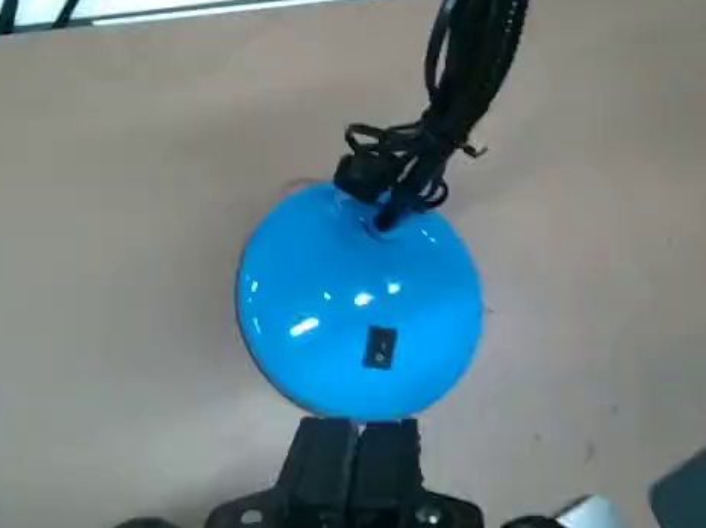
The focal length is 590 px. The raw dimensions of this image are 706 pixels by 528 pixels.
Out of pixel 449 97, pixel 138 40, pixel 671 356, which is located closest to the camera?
pixel 449 97

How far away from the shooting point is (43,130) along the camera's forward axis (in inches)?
12.38

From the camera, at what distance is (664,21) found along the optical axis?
500 millimetres

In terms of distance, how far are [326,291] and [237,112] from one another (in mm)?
121

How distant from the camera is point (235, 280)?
31.4 cm

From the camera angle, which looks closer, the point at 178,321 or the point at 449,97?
the point at 449,97

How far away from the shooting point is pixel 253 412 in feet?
0.966

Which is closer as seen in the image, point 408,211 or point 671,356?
point 408,211

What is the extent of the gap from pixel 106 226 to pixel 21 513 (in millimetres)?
136

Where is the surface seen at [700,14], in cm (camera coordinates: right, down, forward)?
(32.3, -23.3, 52.0)

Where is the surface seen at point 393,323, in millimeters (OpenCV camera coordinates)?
(23, 33, 323)

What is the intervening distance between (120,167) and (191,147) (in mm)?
39

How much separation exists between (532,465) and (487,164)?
0.634 ft

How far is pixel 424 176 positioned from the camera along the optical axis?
27.2cm

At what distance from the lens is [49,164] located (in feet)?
1.015

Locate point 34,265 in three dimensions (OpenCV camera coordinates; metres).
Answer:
(-0.152, 0.001, 0.291)

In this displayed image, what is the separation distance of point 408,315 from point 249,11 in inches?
8.57

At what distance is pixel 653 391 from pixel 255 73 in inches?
12.71

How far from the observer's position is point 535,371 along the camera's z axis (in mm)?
346

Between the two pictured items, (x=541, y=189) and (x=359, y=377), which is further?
(x=541, y=189)

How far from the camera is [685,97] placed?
0.473 metres

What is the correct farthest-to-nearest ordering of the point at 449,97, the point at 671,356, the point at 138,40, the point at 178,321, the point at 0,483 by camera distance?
the point at 671,356 > the point at 138,40 > the point at 178,321 > the point at 0,483 > the point at 449,97

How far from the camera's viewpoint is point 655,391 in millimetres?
365
